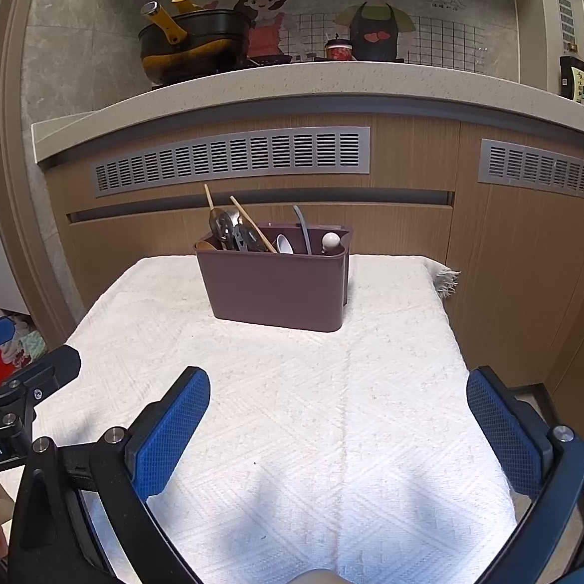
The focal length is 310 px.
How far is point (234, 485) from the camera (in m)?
0.198
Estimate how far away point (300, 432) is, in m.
0.249
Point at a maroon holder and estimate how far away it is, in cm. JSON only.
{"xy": [299, 290], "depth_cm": 34.4}
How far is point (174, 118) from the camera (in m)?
0.438
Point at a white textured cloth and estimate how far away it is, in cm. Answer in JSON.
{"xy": [340, 450], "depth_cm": 23.3}
